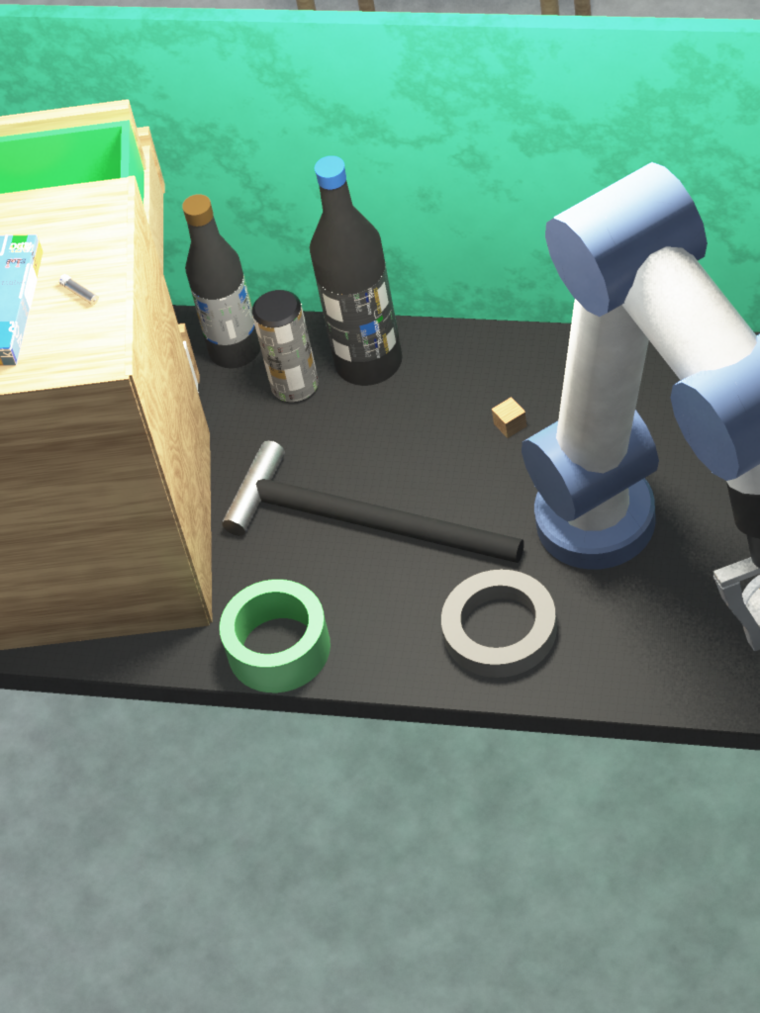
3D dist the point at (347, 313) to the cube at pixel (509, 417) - 0.2 m
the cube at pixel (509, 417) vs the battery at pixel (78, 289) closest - The battery
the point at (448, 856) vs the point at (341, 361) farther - The point at (448, 856)
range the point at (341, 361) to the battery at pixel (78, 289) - 0.5 m
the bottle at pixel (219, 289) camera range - 2.6 m
